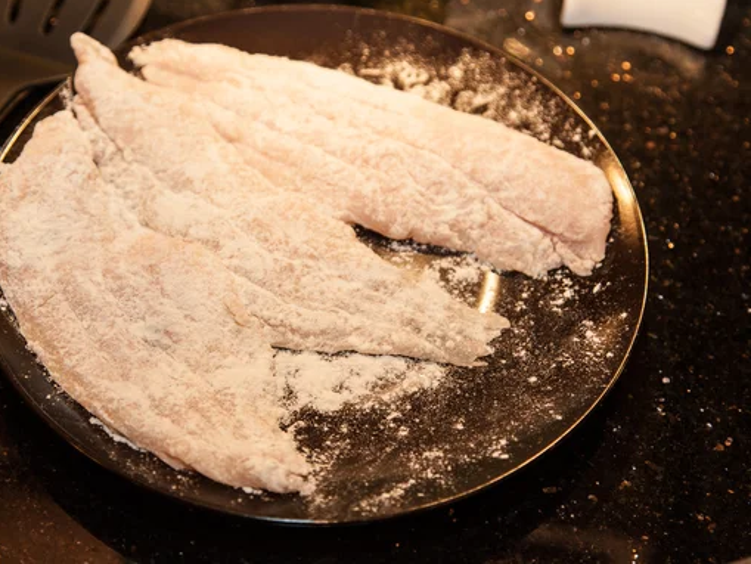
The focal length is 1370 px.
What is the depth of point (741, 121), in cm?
68.3
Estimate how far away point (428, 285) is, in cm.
56.7
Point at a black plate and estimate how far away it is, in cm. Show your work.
Location: (468, 402)
Endpoints: (19, 390), (645, 242)
Size in pixels = √((645 − 19)² + (390 − 242)²) = 643 px
Real size ≈ 25.3 cm
Depth = focal length × real size ÷ size in pixels = 1370 × 25.3 ÷ 643 = 53.9 cm
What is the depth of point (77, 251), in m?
0.560
